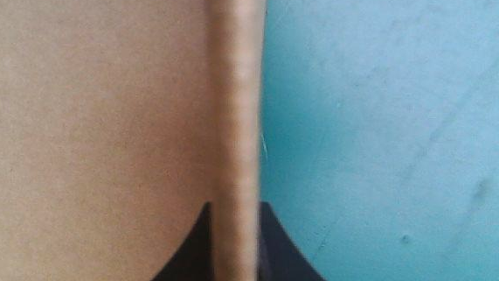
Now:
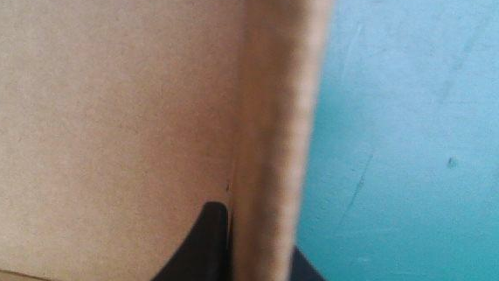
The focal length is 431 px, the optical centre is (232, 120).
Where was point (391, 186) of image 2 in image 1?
[349, 253]
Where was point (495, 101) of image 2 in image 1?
[451, 190]
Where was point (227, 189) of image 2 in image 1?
hidden
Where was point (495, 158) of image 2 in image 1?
[445, 241]
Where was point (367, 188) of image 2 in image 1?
[326, 252]
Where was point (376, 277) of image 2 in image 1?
out of view
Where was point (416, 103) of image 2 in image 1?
[380, 181]
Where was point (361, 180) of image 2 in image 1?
[322, 244]
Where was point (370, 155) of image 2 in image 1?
[333, 222]
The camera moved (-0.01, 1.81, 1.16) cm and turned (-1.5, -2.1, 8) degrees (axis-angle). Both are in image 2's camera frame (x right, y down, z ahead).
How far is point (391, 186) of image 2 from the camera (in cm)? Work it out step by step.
Same point in image 1: (349, 253)
Lens distortion: small
Corrected for the turn = (349, 253) rotated by (1.5, 2.1, -8) degrees = (382, 224)
Shift in y = 224 - 186 = 38 px
Pixels from centre = 224 - 120 = 104 px
Depth = (focal length * move down - pixels from centre * move ahead) / shift = (431 * 1.81 - 104 * 1.16) / 38 = (780.11 - 120.64) / 38 = 659.47 / 38 = 17.4 cm
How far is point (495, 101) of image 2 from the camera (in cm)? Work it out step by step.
Same point in image 1: (451, 190)
Lens distortion: small
Corrected for the turn = (451, 190) rotated by (1.5, 2.1, -8) degrees = (478, 147)
Shift in y = 147 - 101 = 46 px
Pixels from centre = 147 - 120 = 27 px
Depth = (focal length * move down - pixels from centre * move ahead) / shift = (431 * 1.81 - 27 * 1.16) / 46 = (780.11 - 31.32) / 46 = 748.79 / 46 = 16.3 cm
